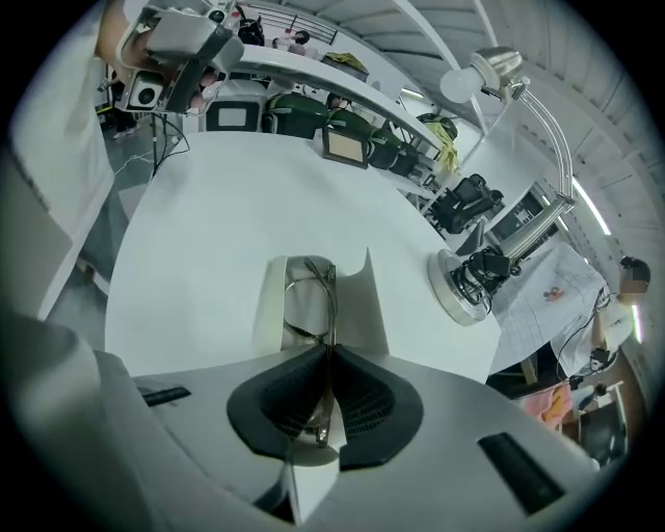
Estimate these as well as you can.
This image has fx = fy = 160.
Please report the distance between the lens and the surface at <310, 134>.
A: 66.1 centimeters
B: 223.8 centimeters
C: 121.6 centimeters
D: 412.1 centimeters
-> A: 66.1 centimeters
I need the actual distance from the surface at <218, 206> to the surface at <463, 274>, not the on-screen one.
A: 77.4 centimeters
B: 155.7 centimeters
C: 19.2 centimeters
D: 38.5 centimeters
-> D: 38.5 centimeters
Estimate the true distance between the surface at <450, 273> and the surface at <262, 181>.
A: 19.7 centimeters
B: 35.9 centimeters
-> B: 35.9 centimeters
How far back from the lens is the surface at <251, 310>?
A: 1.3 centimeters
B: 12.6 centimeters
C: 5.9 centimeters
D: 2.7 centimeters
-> B: 12.6 centimeters
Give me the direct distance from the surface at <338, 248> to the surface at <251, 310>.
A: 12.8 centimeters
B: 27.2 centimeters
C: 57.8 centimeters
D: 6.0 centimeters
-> A: 12.8 centimeters
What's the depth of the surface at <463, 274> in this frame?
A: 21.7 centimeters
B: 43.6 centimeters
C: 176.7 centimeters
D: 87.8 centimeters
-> A: 21.7 centimeters
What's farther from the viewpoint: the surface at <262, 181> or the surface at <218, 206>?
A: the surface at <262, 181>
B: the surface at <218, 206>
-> A: the surface at <262, 181>
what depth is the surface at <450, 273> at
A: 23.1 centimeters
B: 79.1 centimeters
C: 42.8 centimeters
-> A: 23.1 centimeters
